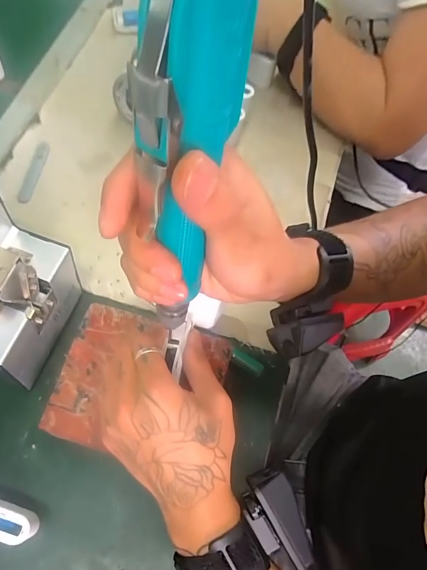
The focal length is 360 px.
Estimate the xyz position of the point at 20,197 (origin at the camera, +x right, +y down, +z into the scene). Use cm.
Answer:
(-23.5, -9.8, 43.4)

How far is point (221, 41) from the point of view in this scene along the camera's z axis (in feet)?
0.469

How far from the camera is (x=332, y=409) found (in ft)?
1.579

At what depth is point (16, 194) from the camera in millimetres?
442

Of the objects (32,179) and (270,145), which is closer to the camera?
(32,179)

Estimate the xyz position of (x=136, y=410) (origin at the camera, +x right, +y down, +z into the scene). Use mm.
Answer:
(-52, 85, 221)

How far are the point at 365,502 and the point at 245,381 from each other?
158 mm

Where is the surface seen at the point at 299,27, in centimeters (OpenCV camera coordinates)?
(9.2, -28.5, 52.0)

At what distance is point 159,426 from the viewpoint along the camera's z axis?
0.217 meters

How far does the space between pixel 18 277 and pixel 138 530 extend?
242mm

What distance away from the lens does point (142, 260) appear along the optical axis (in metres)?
0.198

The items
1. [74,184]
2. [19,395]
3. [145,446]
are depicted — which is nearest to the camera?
[145,446]

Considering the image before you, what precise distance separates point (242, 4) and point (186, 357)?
0.201 m

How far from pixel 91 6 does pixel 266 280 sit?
0.637 m

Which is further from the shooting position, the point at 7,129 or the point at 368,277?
the point at 7,129

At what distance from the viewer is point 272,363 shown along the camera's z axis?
1.227 ft

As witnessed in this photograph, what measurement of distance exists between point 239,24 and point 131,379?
186mm

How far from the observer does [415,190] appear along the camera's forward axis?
2.163ft

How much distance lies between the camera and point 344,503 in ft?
1.084

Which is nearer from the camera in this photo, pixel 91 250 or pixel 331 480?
pixel 331 480

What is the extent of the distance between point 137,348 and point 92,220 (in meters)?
0.244

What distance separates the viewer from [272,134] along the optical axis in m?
0.544

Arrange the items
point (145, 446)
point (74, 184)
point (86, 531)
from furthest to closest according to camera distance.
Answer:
1. point (74, 184)
2. point (86, 531)
3. point (145, 446)
